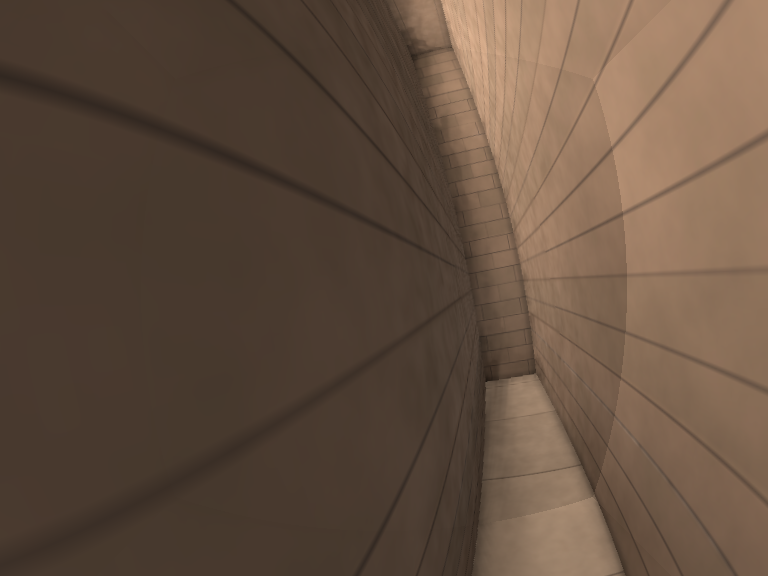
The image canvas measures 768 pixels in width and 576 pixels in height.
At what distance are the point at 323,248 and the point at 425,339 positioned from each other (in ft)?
0.660

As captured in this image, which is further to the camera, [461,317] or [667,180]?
[461,317]

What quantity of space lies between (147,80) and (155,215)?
0.042 meters

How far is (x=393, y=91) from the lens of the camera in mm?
475

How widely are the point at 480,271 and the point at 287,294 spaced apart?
1.662 metres

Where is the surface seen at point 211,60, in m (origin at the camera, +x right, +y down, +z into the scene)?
(-0.063, -0.083, 0.079)

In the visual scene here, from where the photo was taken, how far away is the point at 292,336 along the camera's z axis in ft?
0.355

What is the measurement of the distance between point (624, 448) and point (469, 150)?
1.690 metres

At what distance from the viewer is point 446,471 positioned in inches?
12.30

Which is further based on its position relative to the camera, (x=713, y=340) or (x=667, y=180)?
(x=667, y=180)

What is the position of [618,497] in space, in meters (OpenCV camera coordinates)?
(0.453, 0.404, 0.376)

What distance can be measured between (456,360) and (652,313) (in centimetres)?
33.8

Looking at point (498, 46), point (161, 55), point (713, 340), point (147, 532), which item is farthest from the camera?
point (498, 46)

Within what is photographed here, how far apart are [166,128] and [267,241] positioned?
53mm

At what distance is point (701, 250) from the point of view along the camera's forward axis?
18.1 centimetres

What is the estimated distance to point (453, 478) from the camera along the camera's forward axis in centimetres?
34.6

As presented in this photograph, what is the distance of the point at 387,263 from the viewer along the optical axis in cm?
23.8

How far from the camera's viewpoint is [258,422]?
82mm

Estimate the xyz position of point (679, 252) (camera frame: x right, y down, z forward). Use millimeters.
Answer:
(315, -38, 221)

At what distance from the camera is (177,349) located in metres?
0.062

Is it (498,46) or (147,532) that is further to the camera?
(498,46)

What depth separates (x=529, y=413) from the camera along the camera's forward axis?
1108 mm

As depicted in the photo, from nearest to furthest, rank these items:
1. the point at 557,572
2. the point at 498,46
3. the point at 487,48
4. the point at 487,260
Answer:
1. the point at 557,572
2. the point at 498,46
3. the point at 487,48
4. the point at 487,260
